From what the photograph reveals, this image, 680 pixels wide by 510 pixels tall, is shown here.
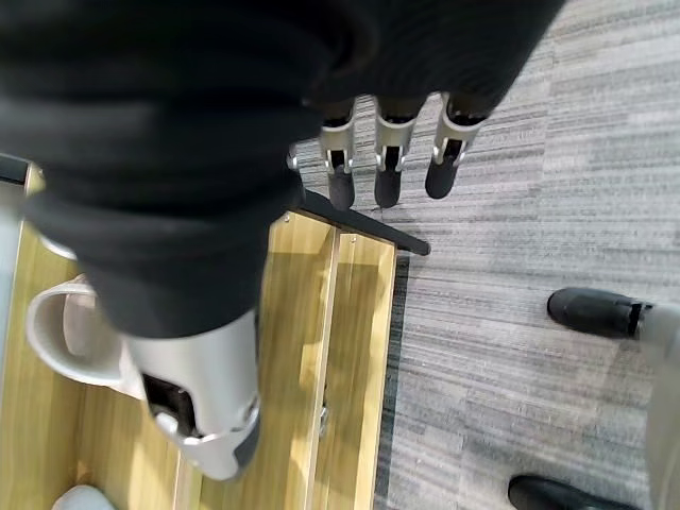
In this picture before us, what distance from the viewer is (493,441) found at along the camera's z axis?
576mm

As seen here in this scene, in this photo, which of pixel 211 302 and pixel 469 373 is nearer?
pixel 211 302

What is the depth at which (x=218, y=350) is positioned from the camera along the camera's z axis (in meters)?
0.058

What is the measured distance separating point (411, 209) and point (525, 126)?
0.237m

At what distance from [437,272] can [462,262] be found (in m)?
0.050

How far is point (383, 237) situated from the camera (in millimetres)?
516

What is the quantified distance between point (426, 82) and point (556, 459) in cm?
65.9

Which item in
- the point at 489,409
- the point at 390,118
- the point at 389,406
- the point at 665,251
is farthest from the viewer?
the point at 389,406

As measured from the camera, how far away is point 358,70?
0.211 ft

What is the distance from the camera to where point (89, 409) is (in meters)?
0.405

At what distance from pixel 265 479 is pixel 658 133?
2.489ft

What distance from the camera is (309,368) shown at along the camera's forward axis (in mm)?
440

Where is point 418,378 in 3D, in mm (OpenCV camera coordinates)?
(185, 212, 659)

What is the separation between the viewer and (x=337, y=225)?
424 mm

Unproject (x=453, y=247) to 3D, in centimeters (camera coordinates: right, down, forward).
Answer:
(24.8, -4.6, 64.4)

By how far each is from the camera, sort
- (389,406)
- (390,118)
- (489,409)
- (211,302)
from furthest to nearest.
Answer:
(389,406) → (489,409) → (390,118) → (211,302)

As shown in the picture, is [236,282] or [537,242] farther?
[537,242]

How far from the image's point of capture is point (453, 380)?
2.041 ft

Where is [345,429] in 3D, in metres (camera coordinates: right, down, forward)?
(0.040, 0.289, 0.611)

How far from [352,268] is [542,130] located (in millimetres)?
401

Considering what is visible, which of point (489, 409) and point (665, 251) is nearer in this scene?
point (665, 251)

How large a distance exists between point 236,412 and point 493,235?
634mm

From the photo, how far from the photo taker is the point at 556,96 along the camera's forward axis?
568 millimetres
